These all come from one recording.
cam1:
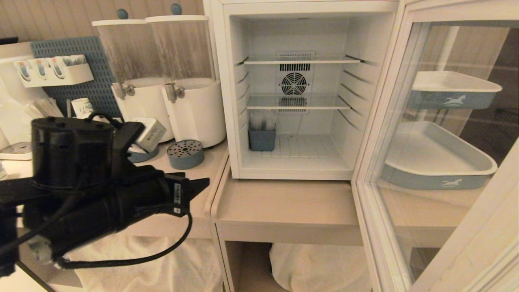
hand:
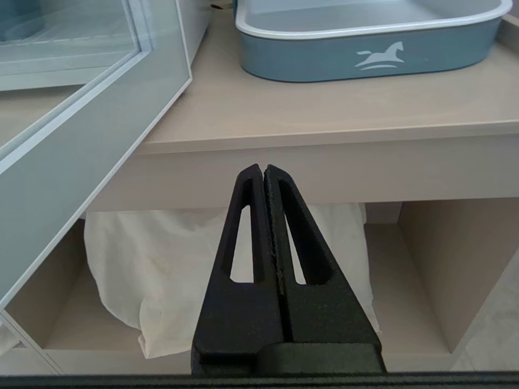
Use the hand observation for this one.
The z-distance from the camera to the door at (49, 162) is 0.23 m.
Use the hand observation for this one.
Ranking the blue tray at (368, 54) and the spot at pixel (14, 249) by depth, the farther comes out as the blue tray at (368, 54).
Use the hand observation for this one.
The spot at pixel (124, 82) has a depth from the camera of 0.31 m.
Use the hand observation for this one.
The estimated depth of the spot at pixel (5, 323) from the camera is 0.63 m.
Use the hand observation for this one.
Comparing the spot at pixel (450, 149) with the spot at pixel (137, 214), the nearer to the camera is the spot at pixel (450, 149).
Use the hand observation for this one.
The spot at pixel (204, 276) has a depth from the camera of 0.64 m.
